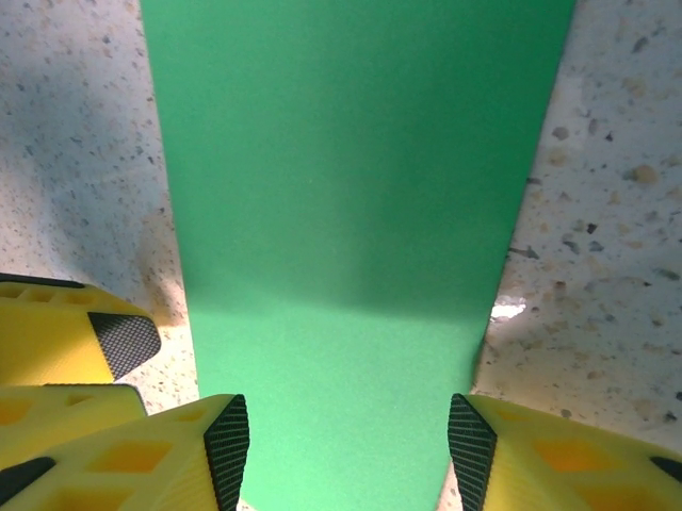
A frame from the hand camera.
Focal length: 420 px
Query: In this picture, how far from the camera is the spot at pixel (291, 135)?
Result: 9.9 centimeters
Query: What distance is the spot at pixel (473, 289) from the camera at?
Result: 8.9 centimeters
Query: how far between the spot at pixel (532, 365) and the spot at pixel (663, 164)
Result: 4.6 centimeters
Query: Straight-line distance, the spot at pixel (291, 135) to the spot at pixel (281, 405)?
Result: 9.2 centimeters
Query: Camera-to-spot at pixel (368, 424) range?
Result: 12.5 centimeters
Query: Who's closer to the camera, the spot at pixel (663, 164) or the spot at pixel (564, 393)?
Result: the spot at pixel (663, 164)
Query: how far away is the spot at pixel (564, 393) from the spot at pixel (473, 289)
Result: 2.9 centimeters
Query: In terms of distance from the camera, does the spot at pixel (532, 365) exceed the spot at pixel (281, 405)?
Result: no
